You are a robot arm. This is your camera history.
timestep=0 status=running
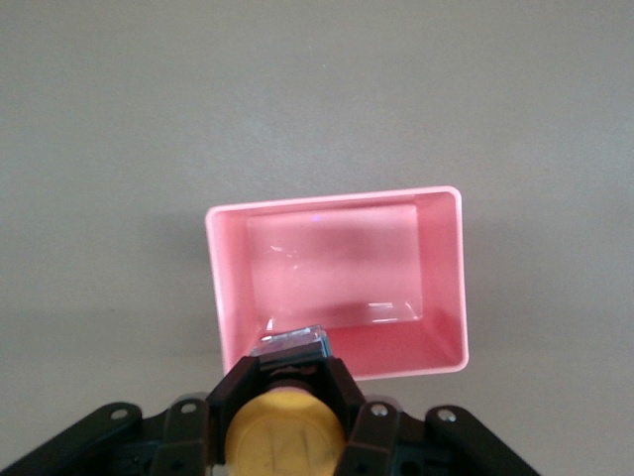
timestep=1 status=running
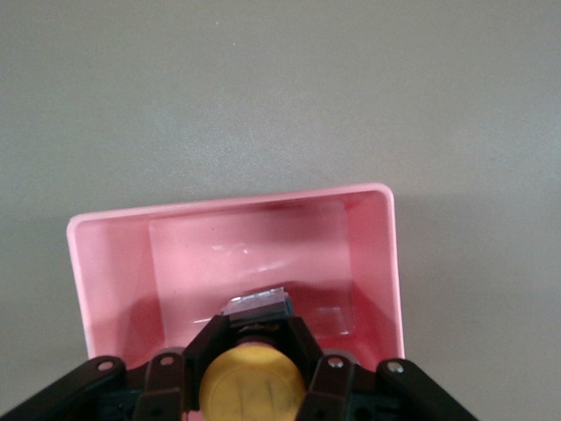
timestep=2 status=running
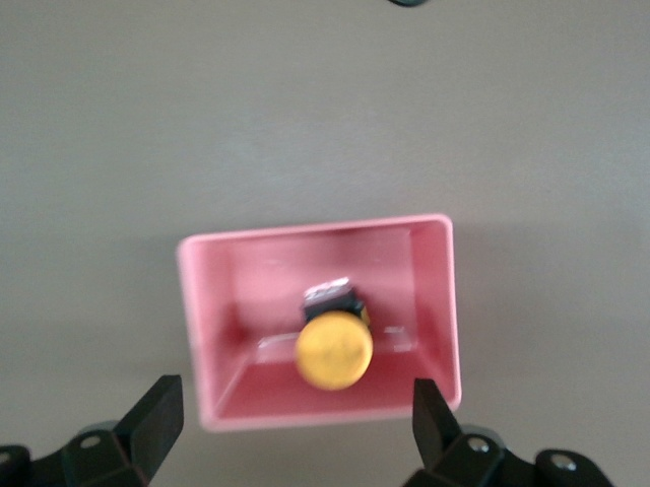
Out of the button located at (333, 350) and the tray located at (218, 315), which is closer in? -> the button
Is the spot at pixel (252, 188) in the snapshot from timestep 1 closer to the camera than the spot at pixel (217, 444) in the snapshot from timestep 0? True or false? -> false
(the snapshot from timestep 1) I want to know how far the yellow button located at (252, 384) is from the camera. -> 4.5 inches
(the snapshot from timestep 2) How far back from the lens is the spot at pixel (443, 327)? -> 9.1 inches
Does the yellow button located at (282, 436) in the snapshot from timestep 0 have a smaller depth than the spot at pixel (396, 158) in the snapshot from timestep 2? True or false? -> true
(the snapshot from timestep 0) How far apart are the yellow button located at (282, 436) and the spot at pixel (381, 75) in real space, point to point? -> 9.8 inches
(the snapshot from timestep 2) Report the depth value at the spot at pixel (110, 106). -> 10.7 inches
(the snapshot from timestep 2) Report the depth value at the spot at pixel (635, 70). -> 10.6 inches
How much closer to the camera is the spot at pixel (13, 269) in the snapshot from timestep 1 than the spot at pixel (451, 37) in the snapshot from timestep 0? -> 2.2 inches
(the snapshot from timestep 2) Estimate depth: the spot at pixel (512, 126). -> 10.8 inches
